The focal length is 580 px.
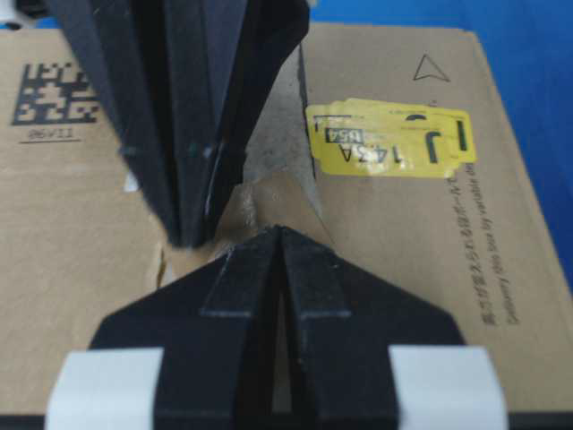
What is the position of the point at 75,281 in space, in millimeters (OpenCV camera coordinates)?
(-61, 17, 171)

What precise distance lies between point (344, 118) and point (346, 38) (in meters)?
0.04

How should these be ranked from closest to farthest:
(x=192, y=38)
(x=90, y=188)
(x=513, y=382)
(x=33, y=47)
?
1. (x=192, y=38)
2. (x=513, y=382)
3. (x=90, y=188)
4. (x=33, y=47)

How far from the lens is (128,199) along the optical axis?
0.613 feet

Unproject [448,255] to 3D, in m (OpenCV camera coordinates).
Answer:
(0.053, 0.011, 0.185)

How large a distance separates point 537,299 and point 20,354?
15.3cm

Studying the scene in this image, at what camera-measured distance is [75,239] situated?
0.586 feet

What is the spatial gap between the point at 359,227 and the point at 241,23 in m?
0.09

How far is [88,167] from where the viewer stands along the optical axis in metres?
0.19

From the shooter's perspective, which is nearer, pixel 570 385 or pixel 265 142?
pixel 570 385

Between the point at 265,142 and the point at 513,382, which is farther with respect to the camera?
the point at 265,142

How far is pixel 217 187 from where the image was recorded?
0.437 feet

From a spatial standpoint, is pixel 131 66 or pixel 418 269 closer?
pixel 131 66

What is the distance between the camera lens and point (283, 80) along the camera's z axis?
0.22m

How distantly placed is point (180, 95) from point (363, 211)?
86mm

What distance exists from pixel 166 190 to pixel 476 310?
0.332 feet

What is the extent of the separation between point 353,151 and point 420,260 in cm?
4.5

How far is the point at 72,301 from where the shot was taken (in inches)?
6.62

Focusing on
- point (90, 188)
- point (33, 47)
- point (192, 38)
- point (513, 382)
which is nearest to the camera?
point (192, 38)

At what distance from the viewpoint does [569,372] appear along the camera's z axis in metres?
0.17

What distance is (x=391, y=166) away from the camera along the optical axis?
201 millimetres

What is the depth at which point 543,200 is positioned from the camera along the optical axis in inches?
13.02

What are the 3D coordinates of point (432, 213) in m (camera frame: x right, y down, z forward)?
(0.050, -0.003, 0.193)
